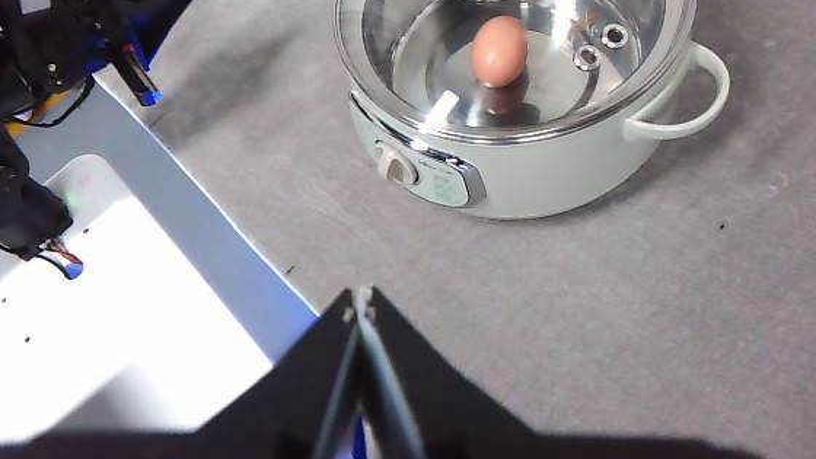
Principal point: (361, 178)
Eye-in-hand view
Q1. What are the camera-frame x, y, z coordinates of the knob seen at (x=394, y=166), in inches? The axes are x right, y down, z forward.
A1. (0.9, -0.3, 18.0)

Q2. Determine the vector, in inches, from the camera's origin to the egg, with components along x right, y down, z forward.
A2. (4.0, -3.9, 19.0)

